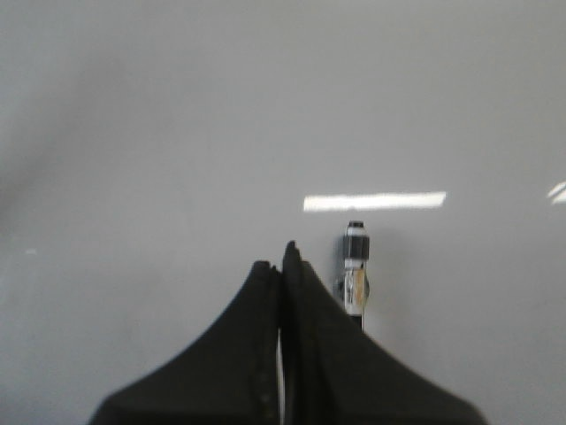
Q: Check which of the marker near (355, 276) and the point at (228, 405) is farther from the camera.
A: The marker near (355, 276)
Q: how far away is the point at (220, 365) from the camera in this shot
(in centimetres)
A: 7.0cm
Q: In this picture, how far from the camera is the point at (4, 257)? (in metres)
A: 0.390m
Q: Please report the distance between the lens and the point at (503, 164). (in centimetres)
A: 40.1cm
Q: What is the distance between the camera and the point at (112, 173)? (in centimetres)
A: 39.7cm
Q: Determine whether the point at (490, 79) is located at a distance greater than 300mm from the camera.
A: Yep
